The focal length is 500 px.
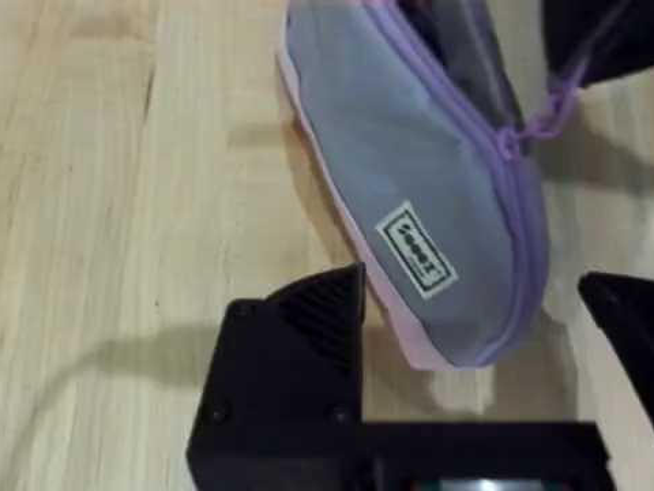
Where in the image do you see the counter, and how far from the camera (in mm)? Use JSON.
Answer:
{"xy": [81, 205], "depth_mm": 267}

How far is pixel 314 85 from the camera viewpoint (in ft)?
0.825

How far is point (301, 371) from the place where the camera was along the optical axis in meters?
0.136

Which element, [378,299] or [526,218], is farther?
[378,299]

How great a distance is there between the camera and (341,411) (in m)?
0.123

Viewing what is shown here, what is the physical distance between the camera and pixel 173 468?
0.237m

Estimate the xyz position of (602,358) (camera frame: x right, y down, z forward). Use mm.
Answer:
(153, 62, 265)

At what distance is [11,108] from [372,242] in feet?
0.681

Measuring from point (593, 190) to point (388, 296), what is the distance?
0.500 feet

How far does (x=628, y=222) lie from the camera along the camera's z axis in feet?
0.945

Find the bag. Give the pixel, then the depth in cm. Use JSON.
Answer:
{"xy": [428, 191], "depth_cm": 20.5}

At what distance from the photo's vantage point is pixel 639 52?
14.6 cm

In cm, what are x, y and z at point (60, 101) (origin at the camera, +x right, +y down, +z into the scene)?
(-14.4, -7.8, 28.2)

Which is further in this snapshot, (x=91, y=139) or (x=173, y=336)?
(x=91, y=139)

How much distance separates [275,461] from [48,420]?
0.178 meters

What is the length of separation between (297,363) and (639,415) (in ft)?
0.732

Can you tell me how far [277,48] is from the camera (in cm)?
29.9

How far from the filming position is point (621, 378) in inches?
10.33

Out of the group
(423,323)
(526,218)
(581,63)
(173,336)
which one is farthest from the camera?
(173,336)
